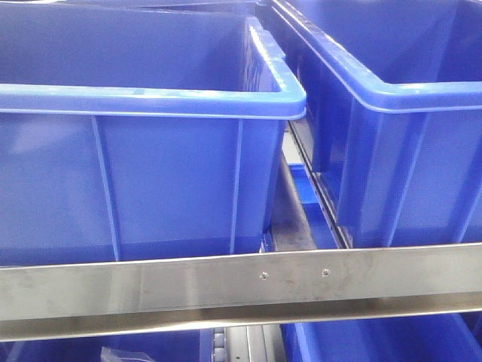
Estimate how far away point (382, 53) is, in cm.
70.6
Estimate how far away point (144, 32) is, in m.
0.54
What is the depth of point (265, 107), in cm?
25.3
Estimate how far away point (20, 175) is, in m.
0.28
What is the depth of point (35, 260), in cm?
33.0
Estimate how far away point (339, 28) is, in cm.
68.1
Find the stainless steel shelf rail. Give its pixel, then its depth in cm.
(86, 299), 34.3 cm
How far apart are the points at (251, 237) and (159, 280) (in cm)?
9.2
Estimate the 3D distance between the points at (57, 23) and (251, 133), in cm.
41.0
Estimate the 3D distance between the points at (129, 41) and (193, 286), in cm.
38.4
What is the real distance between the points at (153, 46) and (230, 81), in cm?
12.7
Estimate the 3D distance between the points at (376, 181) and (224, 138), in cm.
13.4
